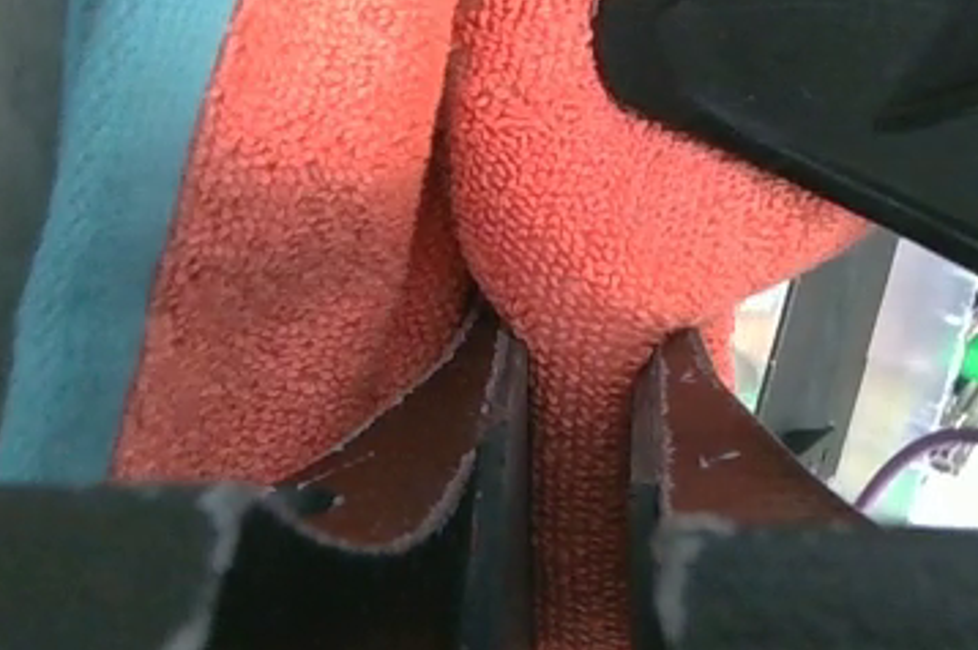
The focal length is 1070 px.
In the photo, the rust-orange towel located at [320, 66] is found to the left of the gripper.
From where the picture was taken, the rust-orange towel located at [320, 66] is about ten centimetres away.
